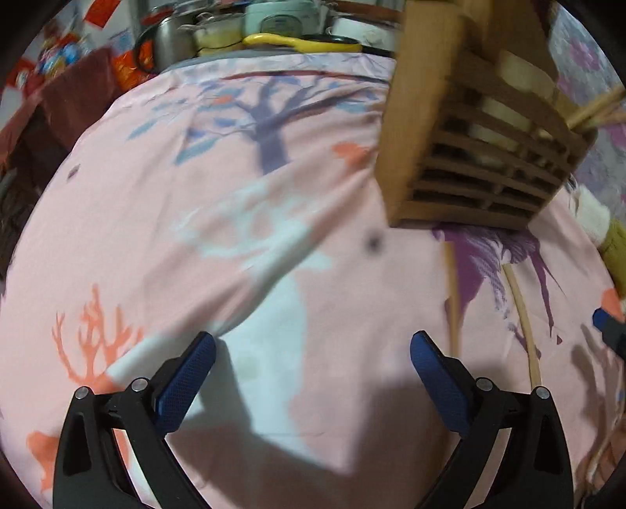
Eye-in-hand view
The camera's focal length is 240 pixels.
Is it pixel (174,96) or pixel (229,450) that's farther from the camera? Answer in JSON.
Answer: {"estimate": "pixel (174,96)"}
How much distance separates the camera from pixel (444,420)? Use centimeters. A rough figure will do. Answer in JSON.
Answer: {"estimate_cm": 7}
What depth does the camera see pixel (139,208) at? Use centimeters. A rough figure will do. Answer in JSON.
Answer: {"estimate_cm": 14}
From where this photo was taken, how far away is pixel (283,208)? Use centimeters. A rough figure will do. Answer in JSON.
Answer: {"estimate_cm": 14}
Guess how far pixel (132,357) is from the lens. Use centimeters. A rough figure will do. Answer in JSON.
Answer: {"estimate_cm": 9}
